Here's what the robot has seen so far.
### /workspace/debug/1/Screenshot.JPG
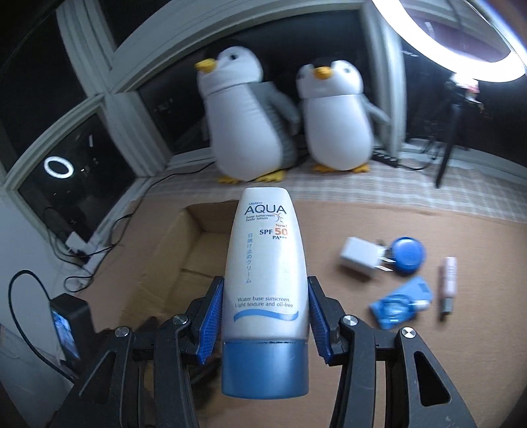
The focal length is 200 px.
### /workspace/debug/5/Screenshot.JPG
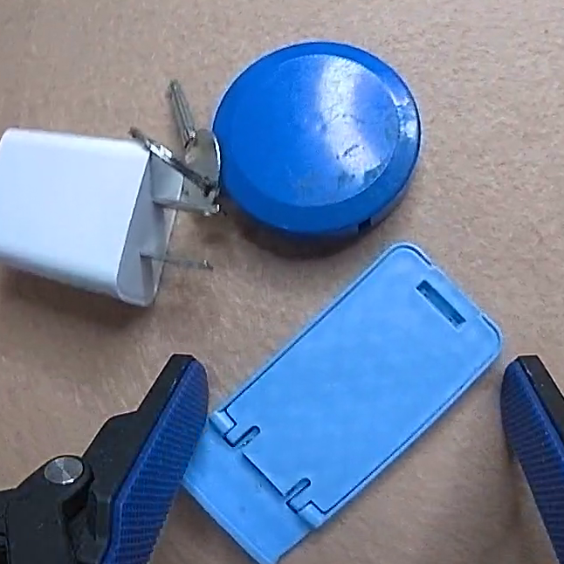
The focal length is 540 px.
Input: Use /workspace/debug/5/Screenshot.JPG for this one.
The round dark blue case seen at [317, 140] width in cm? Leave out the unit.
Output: 4.7
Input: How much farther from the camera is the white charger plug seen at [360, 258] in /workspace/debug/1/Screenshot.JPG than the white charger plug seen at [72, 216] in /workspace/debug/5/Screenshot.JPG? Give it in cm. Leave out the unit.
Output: 10.8
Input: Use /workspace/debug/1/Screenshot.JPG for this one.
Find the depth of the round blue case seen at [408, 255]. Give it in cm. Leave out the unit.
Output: 20.6
